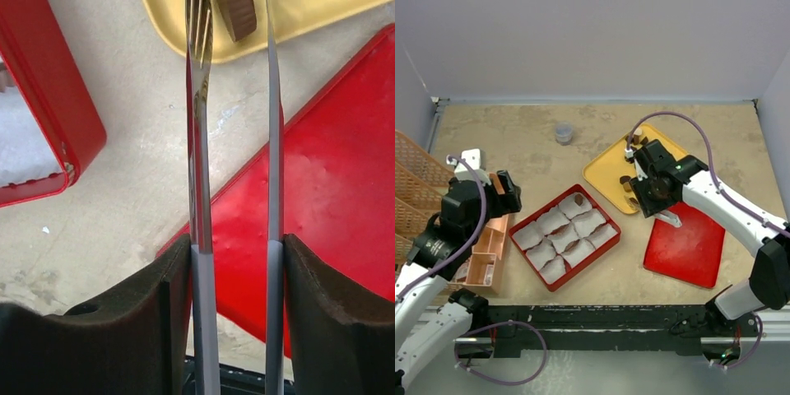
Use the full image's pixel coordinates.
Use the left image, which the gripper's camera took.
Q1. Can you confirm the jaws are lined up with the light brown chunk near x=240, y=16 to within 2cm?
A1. no

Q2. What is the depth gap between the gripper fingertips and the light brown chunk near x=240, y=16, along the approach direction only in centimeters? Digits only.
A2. 11.1

